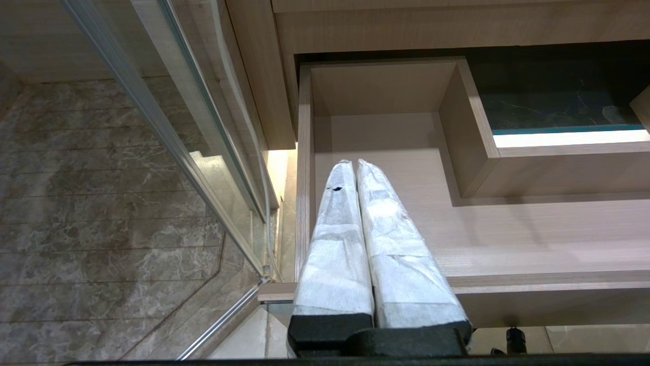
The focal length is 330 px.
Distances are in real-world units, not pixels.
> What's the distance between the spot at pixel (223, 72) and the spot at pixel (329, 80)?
That's roughly 194 millimeters.
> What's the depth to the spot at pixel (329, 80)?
The camera is 585 millimeters from the spot at pixel (329, 80).
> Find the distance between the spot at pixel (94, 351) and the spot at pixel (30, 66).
Best guess: 955 millimeters.
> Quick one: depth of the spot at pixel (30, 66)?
That's 1062 millimeters.
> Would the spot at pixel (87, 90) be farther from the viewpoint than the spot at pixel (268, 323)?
Yes
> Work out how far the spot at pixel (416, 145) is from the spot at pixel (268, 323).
Close to 476 millimeters.
